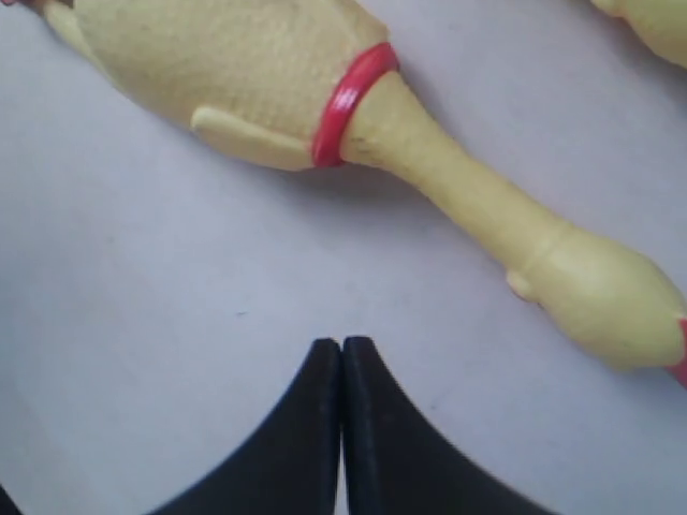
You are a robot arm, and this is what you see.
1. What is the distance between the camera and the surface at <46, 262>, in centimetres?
It's 27.6cm away.
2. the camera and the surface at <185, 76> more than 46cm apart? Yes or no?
no
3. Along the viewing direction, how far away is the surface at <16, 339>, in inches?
Around 11.1in.
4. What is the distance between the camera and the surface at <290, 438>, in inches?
Depth: 3.0in.
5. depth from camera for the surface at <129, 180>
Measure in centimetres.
Depth: 26.5cm.
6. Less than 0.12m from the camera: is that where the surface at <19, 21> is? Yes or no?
no
